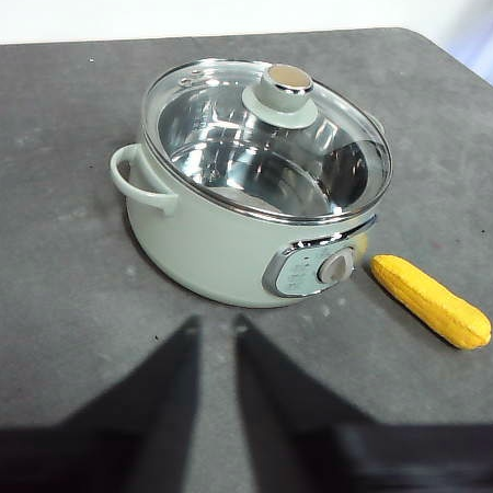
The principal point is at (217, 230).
Q: Estimate the offset from the camera to the lid in metres, expressed along x right, y down, z forward.
A: (0.004, -0.107, 0.544)
